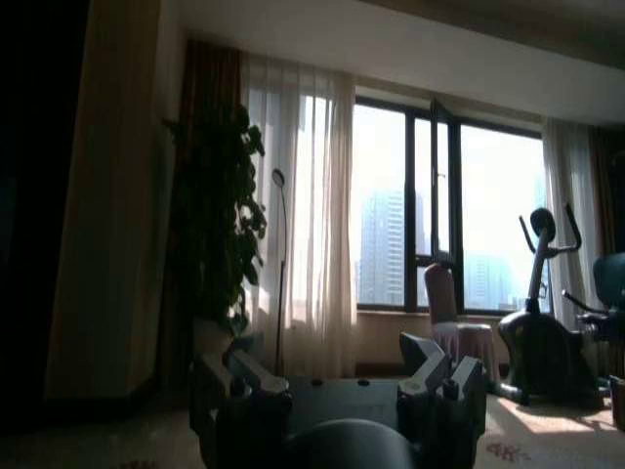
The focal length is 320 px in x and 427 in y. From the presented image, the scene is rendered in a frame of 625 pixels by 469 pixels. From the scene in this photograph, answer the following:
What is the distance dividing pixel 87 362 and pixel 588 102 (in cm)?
495.4

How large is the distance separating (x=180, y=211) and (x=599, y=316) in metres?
3.710

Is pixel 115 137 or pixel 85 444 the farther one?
pixel 115 137

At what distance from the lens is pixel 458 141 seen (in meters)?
3.935

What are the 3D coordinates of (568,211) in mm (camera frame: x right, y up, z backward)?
(2207, 177, -2745)

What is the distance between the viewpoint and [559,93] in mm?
3387

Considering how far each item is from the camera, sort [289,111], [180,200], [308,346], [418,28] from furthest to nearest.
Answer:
[289,111]
[308,346]
[418,28]
[180,200]

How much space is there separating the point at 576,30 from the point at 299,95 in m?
2.609

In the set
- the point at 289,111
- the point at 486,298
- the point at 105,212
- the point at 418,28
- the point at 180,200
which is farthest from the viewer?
the point at 486,298

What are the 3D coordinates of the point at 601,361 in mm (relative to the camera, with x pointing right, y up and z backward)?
(2845, -916, -3143)

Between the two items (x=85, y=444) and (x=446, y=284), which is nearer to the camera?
(x=85, y=444)

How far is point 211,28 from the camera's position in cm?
292.4

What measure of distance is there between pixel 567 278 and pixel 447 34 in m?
2.751

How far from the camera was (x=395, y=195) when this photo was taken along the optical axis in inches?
145.66

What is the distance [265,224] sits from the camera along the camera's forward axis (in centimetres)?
256.0

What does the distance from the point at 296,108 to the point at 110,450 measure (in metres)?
2.658

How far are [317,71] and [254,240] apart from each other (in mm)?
1748

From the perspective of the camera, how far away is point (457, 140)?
3.938 meters

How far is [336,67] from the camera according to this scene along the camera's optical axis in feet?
10.964

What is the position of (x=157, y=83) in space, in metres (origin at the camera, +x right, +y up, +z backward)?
(-1.080, 0.794, -2.156)

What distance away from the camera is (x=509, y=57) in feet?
9.537

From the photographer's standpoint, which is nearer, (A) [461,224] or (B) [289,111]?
(B) [289,111]

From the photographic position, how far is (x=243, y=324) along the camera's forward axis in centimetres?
227.3
